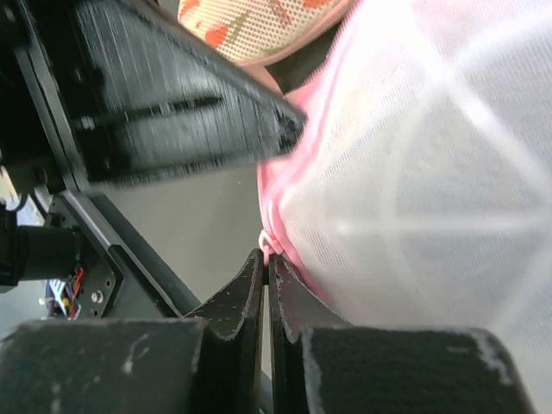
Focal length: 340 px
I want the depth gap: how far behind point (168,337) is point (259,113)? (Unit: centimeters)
About 8 cm
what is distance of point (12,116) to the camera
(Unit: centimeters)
About 11 cm
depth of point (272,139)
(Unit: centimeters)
About 12 cm
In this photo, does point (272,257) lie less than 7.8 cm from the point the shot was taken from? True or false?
False
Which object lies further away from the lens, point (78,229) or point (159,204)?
Point (78,229)
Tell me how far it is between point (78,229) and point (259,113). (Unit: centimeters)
About 38 cm
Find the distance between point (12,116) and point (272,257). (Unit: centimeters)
About 10 cm
